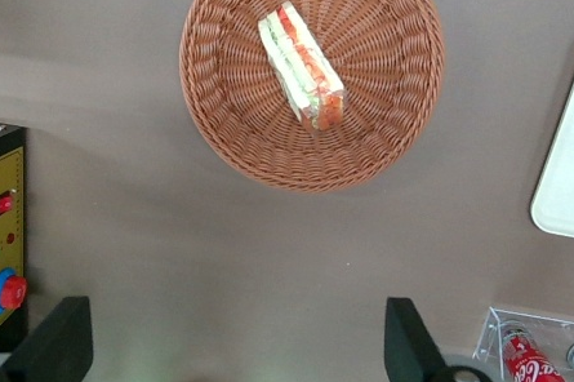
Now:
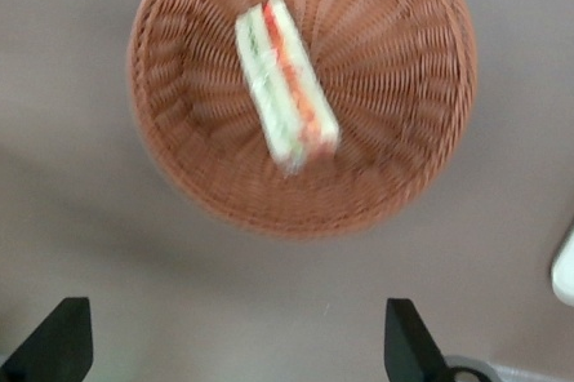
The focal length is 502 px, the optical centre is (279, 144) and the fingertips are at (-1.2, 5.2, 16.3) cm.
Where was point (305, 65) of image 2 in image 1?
[313, 47]
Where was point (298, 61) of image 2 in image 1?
[308, 44]
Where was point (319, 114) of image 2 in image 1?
[328, 77]
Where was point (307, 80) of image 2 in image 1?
[317, 56]
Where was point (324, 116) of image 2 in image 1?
[332, 79]
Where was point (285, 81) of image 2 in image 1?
[300, 58]
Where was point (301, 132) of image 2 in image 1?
[316, 90]
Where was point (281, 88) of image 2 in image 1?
[298, 62]
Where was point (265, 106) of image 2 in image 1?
[286, 75]
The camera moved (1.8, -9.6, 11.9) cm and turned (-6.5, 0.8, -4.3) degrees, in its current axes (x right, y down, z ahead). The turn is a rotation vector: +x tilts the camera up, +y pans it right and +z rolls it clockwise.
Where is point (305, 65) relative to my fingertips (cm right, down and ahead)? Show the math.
Same point in image 1: (313, 47)
Lens distortion: small
Without the rotation = (313, 47) rotated by (6.5, -0.8, 4.3) degrees = (316, -11)
Disparity in y = -11 − 65 = -76 px
Pixels from centre = -11 − 144 = -155 px
Depth = (focal length × move down − pixels from centre × move ahead) / disparity = (502 × (-9.6) − (-155) × 11.9) / (-76) = (-4819.2 − (-1844.5)) / (-76) = -2974.7 / (-76) = 39.1 cm
Right of the camera = (x − centre x) × depth / focal length = (305 − 279) × 39.1 / 502 = 2.0 cm
Down from the camera = (y − centre y) × depth / focal length = (65 − 144) × 39.1 / 502 = -6.2 cm
From the fingertips = (right, down, depth) − fingertips = (2.0, -6.2, 39.1) − (-1.2, 5.2, 16.3) = (3.2, -11.4, 22.8) cm
Is that point where the fingertips would close? no
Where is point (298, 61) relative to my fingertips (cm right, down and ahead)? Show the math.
Same point in image 1: (308, 44)
Lens distortion: small
Without the rotation = (308, 44) rotated by (6.5, -0.8, 4.3) degrees = (312, -14)
Disparity in y = -14 − 61 = -75 px
Pixels from centre = -14 − 144 = -158 px
Depth = (focal length × move down − pixels from centre × move ahead) / disparity = (502 × (-9.6) − (-158) × 11.9) / (-75) = (-4819.2 − (-1880.2)) / (-75) = -2939 / (-75) = 39.2 cm
Right of the camera = (x − centre x) × depth / focal length = (298 − 279) × 39.2 / 502 = 1.5 cm
Down from the camera = (y − centre y) × depth / focal length = (61 − 144) × 39.2 / 502 = -6.5 cm
From the fingertips = (right, down, depth) − fingertips = (1.5, -6.5, 39.2) − (-1.2, 5.2, 16.3) = (2.7, -11.7, 22.9) cm
Is that point where the fingertips would close? no
